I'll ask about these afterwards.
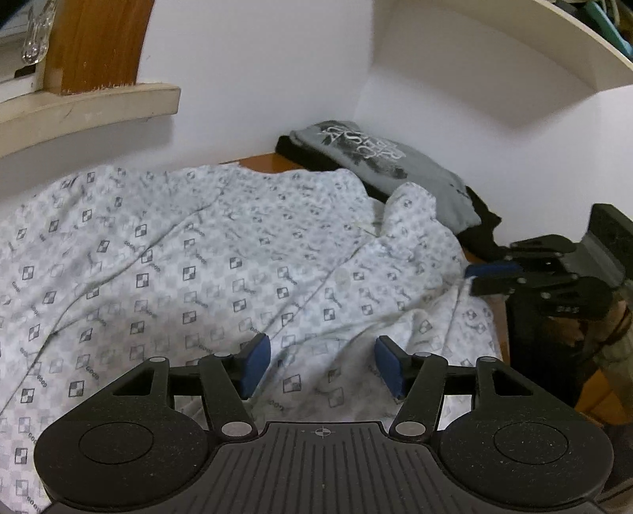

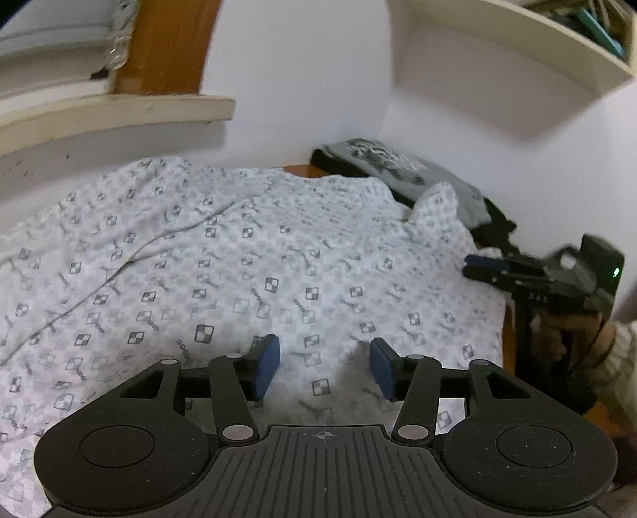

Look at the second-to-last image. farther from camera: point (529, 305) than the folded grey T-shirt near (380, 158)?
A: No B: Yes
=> A
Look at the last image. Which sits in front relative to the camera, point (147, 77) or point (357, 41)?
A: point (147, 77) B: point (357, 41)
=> A
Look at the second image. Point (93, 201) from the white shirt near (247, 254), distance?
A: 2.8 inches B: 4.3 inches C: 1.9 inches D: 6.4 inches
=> D
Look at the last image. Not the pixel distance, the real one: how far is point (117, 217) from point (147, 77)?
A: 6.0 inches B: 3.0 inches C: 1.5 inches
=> A
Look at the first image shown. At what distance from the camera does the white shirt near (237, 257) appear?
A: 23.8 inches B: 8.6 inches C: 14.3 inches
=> B
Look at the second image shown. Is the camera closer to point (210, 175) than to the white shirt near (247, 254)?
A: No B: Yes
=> A
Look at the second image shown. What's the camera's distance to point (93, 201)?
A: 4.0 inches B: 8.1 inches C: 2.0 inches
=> B
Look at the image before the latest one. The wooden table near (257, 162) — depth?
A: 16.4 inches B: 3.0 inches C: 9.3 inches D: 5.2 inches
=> A
